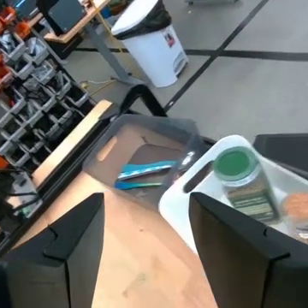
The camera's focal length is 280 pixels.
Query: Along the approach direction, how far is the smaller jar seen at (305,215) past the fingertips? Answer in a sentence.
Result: Depth-wise, along the approach, the smaller jar seen at (305,215) lies in front of the fingers by 133 mm.
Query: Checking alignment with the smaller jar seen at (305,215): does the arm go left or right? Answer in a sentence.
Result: To reach the smaller jar seen at (305,215), the hand has to go right.
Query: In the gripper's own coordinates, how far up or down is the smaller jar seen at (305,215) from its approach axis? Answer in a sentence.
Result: In the gripper frame, the vertical correction needed to align with the smaller jar seen at (305,215) is 91 mm down.
